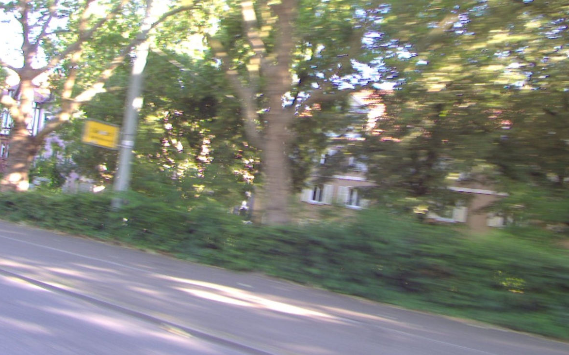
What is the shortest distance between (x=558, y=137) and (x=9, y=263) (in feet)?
62.7

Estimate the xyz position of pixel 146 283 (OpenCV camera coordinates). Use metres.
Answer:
(-2.39, 1.78, 8.26)

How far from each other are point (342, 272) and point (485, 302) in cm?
268

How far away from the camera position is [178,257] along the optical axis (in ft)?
38.6

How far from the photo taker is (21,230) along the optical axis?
571 inches

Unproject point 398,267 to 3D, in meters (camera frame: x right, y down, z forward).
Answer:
(2.13, 1.62, 8.79)

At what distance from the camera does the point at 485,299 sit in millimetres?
7943

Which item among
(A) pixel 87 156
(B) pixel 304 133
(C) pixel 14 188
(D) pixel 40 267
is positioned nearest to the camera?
(D) pixel 40 267

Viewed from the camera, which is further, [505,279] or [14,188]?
[14,188]

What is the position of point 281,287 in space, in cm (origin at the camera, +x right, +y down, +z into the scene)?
(-6, 207, 923)

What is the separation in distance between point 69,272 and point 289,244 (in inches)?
174

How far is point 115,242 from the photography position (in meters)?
13.3

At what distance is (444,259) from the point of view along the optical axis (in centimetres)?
845

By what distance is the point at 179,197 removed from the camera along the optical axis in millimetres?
13070

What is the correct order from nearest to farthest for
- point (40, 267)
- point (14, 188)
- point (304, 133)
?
1. point (40, 267)
2. point (14, 188)
3. point (304, 133)

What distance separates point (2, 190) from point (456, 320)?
632 inches

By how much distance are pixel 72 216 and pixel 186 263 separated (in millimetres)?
5087

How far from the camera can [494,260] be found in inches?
315

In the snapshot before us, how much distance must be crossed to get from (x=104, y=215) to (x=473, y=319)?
10387 mm

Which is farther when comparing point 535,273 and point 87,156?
point 87,156

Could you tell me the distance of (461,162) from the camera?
15.1 meters

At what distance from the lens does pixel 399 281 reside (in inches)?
369

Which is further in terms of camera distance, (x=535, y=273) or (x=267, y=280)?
(x=267, y=280)
